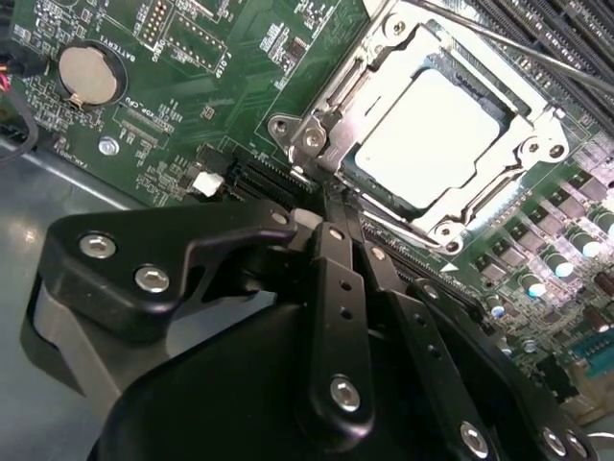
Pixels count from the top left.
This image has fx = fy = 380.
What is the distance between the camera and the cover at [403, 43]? 12.5 centimeters
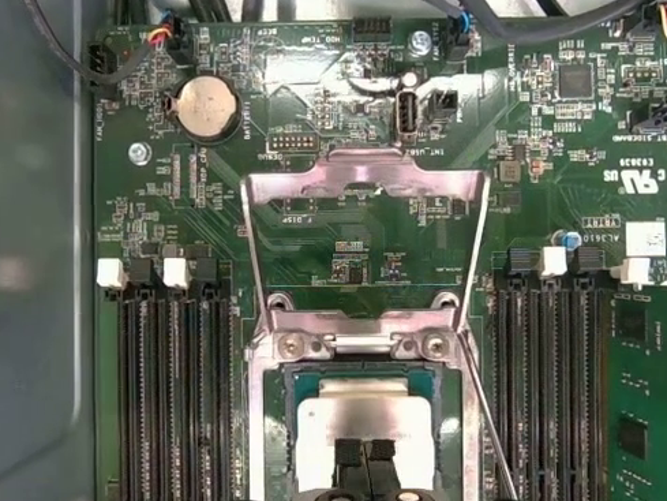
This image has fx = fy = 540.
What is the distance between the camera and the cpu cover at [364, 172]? 17.6 centimeters
